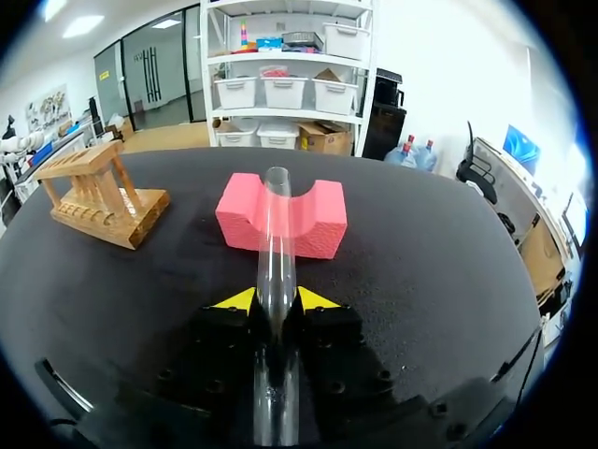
What's the camera's distance to the surface at [345, 53] (m)? Digits only.
0.851
Say which is nearer to the lens: the surface at [251, 243] or the surface at [277, 287].
surface at [277, 287]
In this image, which is closer: the surface at [206, 88] or the surface at [391, 281]?
surface at [391, 281]
Depth of the surface at [434, 134] from the viewer (m)? Digits only.
1.445
Tell me how far into the scene the surface at [322, 126] sits, measured from the camera. (Unit: m) Digits only.
1.395
If you stretched a string from the surface at [345, 53] straight to the surface at [206, 88], how long would it be (m)? Digits only.
0.956
